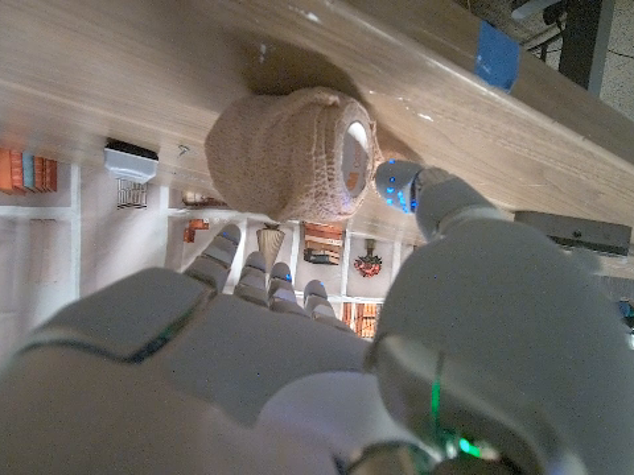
i need the depth for the spot at pixel 111,118

27.3 centimetres.

Quick check: how far is the wrap at 285,151 from the spot at pixel 481,36?

9.0 centimetres.

How far apart are the spot at pixel 111,118 and the spot at pixel 56,260 in real space, point to point?

60.4 centimetres.

Checking: how far is the spot at pixel 222,29 from my camera right now?

12.3 centimetres.

What's the spatial distance between the spot at pixel 411,52 and the spot at pixel 222,29?

7.6 centimetres.

Does the camera see the spot at pixel 411,52 from a shorter distance than the spot at pixel 15,281?

Yes.

